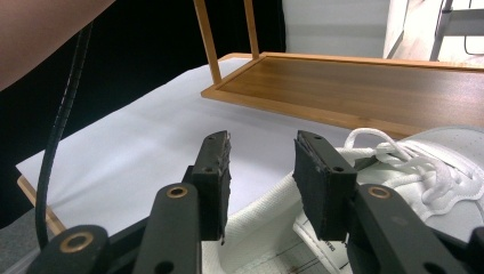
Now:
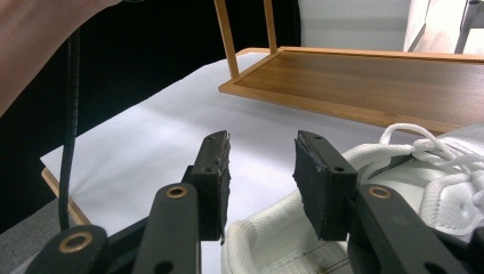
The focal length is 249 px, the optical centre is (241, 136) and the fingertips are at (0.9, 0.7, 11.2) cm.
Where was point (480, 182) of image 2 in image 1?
[431, 181]
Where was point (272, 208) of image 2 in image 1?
[243, 211]
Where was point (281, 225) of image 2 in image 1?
[253, 227]
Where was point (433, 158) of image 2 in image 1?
[393, 160]
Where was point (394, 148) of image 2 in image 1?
[356, 152]
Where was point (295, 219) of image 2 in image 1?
[267, 221]
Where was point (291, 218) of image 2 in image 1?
[263, 220]
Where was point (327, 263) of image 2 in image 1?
[298, 263]
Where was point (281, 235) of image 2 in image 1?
[254, 237]
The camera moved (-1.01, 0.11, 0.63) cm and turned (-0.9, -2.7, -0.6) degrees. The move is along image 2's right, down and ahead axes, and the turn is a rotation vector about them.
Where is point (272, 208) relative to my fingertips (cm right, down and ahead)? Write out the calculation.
Match in image 1: (243, 211)
Lens distortion: small
With the camera's turn undone = (243, 211) rotated by (0.9, 2.7, 0.6) degrees = (254, 207)
Shift in x = 254 - 272 = -18 px
Pixels from centre = 254 - 241 = 13 px
Depth = (focal length * move right - pixels from centre * move ahead) / shift = (249 * (-1.01) - 13 * 0.63) / (-18) = (-251.49 - 8.19) / (-18) = -259.68 / (-18) = 14.4 cm
Right of the camera = (x - centre x) * depth / focal length = (272 - 241) * 14.4 / 249 = 1.8 cm
Down from the camera = (y - centre y) * depth / focal length = (208 - 136) * 14.4 / 249 = 4.2 cm
From the fingertips = (right, down, depth) - fingertips = (1.8, 4.2, 14.4) - (0.9, 0.7, 11.2) = (0.9, 3.5, 3.2) cm
Between the fingers? no
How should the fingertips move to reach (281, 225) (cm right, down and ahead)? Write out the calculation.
Match in image 1: (253, 227)
Lens distortion: small
With the camera's turn undone = (253, 227) rotated by (0.9, 2.7, 0.6) degrees = (264, 223)
Shift in x = 264 - 281 = -17 px
Pixels from centre = 264 - 241 = 23 px
Depth = (focal length * move right - pixels from centre * move ahead) / shift = (249 * (-1.01) - 23 * 0.63) / (-17) = (-251.49 - 14.49) / (-17) = -265.98 / (-17) = 15.6 cm
Right of the camera = (x - centre x) * depth / focal length = (281 - 241) * 15.6 / 249 = 2.5 cm
Down from the camera = (y - centre y) * depth / focal length = (225 - 136) * 15.6 / 249 = 5.6 cm
From the fingertips = (right, down, depth) - fingertips = (2.5, 5.6, 15.6) - (0.9, 0.7, 11.2) = (1.6, 4.9, 4.4) cm
Between the fingers? no
